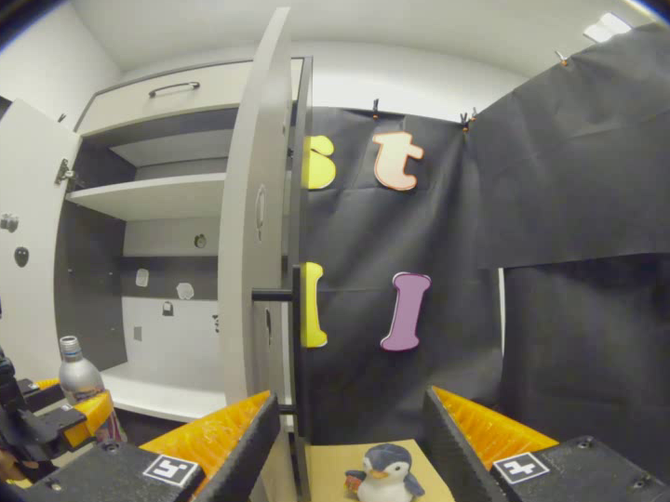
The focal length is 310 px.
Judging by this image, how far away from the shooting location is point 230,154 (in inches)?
6.97

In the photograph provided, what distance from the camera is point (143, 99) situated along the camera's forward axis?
1.519ft

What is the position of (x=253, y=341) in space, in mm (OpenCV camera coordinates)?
(-55, 68, 186)

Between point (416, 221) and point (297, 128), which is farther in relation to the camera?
point (416, 221)

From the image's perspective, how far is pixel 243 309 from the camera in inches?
6.54

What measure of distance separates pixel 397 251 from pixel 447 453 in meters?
0.91

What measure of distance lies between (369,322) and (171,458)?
906mm

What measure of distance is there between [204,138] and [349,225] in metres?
0.56

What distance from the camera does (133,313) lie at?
61.9 centimetres

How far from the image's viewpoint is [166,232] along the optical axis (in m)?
0.67

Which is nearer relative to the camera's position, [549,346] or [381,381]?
[549,346]

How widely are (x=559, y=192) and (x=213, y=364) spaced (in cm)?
102.6

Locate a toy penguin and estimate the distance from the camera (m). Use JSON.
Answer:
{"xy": [386, 484], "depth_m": 0.408}

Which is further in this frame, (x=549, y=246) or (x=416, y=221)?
(x=416, y=221)

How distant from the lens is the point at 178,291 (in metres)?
0.66

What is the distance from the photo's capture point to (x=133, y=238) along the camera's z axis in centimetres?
64.3

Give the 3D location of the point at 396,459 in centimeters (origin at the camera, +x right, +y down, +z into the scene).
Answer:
(11.3, 44.0, 42.2)

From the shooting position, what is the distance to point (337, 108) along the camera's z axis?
1171mm
